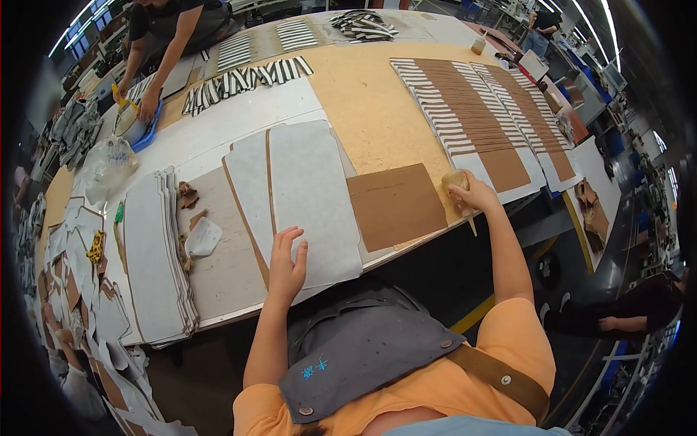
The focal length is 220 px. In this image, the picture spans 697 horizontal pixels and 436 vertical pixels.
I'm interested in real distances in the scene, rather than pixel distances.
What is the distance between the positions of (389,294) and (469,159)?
43.4cm

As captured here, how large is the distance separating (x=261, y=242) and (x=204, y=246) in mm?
148

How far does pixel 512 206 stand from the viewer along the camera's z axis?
132.2 cm

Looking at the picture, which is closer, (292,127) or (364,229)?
(364,229)

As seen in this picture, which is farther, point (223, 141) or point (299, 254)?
point (223, 141)

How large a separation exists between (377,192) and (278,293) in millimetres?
311

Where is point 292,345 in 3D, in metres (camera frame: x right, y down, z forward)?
(-0.137, 0.298, 0.419)

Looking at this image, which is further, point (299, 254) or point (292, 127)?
point (292, 127)

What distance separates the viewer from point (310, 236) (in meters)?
0.465

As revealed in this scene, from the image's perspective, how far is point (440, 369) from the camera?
7.63 inches

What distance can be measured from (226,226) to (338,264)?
0.898 feet

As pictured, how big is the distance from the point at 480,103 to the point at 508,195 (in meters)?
0.382

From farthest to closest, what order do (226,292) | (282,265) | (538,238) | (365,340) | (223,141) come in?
1. (538,238)
2. (223,141)
3. (226,292)
4. (282,265)
5. (365,340)

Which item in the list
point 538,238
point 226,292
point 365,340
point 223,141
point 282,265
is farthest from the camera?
point 538,238

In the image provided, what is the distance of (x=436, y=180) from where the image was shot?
21.39 inches

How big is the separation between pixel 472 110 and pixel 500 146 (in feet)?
0.535

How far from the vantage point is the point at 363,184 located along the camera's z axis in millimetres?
521

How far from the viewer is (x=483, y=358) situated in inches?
6.93

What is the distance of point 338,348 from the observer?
0.833ft

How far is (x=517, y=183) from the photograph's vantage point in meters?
0.564

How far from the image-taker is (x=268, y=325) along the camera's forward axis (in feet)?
1.002

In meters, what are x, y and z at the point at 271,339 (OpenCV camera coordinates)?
(-0.132, 0.205, 0.296)

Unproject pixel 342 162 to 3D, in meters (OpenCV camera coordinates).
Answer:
(-0.028, -0.119, 0.539)
